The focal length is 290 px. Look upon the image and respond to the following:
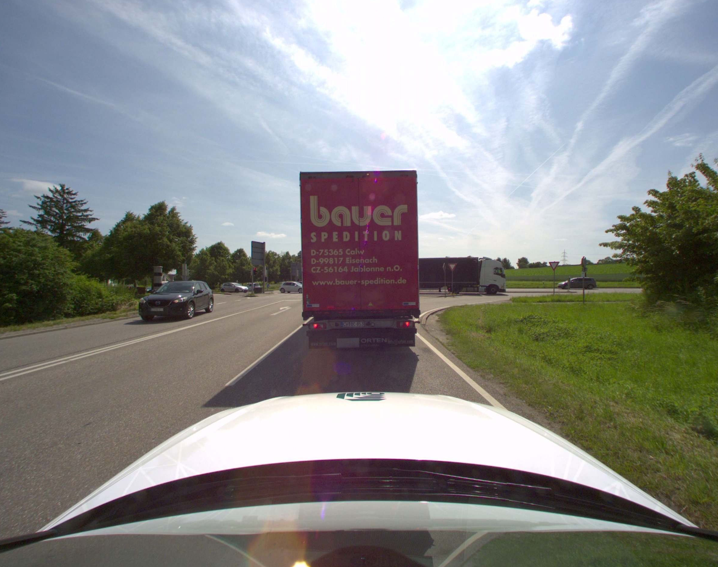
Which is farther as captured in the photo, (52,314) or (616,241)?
(52,314)

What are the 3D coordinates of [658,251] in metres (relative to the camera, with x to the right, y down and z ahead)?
(10.75, -1.15, 10.60)

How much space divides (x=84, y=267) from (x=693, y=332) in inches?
2047

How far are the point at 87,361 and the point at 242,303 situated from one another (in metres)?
15.9

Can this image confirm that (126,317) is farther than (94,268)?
No

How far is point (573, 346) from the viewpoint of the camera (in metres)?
7.57

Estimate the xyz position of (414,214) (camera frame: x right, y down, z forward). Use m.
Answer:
(1.20, -1.49, 6.42)

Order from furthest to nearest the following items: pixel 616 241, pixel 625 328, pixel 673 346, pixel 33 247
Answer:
1. pixel 33 247
2. pixel 616 241
3. pixel 625 328
4. pixel 673 346

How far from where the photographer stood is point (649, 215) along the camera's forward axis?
10932mm

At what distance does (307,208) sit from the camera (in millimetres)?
6401

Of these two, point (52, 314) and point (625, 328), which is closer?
point (625, 328)

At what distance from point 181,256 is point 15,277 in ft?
57.3

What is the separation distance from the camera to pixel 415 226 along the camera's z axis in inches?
261

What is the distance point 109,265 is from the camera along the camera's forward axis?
1241 inches

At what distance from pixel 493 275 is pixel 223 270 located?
66.0 meters

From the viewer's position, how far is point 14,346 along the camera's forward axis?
287 inches

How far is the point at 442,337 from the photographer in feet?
27.1

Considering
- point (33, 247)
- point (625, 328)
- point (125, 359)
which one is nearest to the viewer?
point (125, 359)

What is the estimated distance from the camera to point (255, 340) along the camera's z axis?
7.68 m

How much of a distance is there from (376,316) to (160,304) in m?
9.33

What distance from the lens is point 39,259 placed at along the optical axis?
44.2 ft

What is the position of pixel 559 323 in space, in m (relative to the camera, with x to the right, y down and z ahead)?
(6.51, 1.28, 9.59)

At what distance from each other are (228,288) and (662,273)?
42018mm
